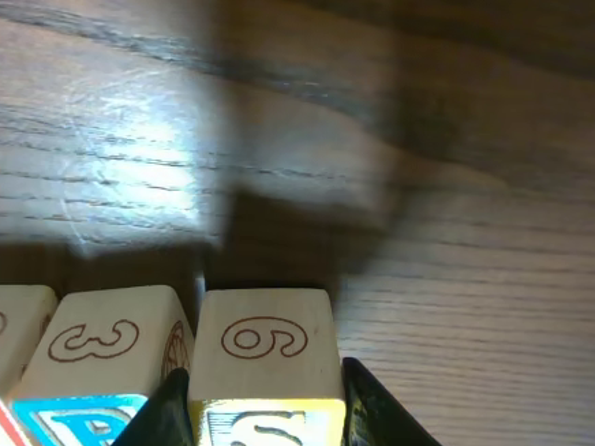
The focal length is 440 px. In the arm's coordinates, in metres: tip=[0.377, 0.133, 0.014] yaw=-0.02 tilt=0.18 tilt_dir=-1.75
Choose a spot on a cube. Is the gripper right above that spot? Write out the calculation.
Cube: pixel (265, 389)
Going straight down, the gripper lands at: (252, 400)
Error right in the picture: about 0.002 m
Error up in the picture: about 0.012 m
Picture right, in the arm's axes = (cos(yaw), sin(yaw)) = (cos(-0.02), sin(-0.02)) = (1.000, -0.020)
Picture up, in the arm's axes = (-sin(yaw), cos(yaw)) = (0.020, 1.000)
Move = error right * picture right + error up * picture up = 0.002 * (1.000, -0.020) + 0.012 * (0.020, 1.000) = (0.002, 0.012) m
Goal = tip + move = (0.377, 0.133) + (0.002, 0.012) = (0.379, 0.145) m
Length of the move = sqrt(0.002^2 + 0.012^2) = 0.012 m
Lined up (within 0.02 m)? 0.012 < 0.02, so yes
